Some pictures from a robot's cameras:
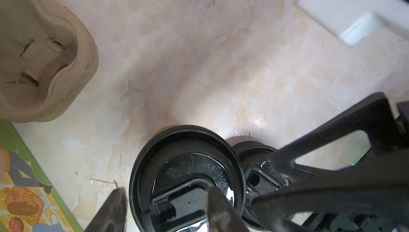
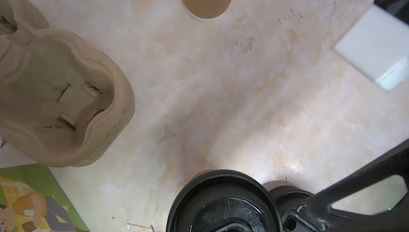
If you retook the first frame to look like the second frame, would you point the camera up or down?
Up
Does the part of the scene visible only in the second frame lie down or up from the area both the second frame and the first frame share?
Up
